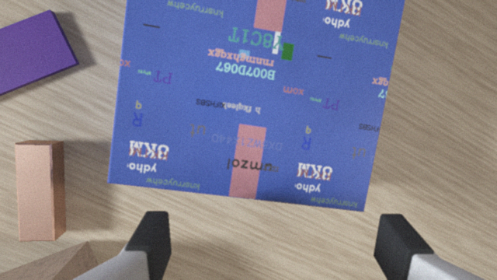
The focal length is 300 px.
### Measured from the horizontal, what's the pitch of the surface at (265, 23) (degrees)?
0

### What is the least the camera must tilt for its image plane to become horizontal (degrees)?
9

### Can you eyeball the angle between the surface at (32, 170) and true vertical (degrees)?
90

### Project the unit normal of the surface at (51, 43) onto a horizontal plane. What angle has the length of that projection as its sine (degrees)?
0

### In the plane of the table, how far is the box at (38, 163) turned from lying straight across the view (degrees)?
88

